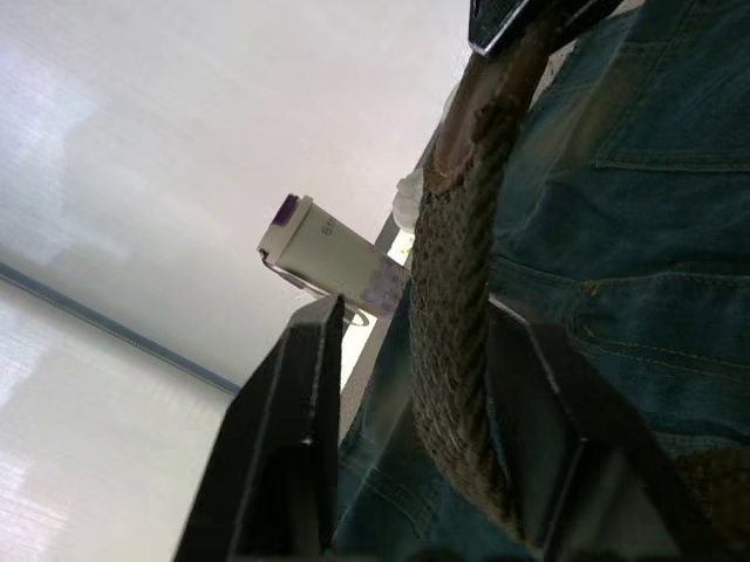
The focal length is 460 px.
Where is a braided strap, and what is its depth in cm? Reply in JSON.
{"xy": [456, 316], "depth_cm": 7.5}
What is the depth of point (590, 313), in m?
0.246
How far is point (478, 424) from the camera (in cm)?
7.5
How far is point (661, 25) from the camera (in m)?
0.329
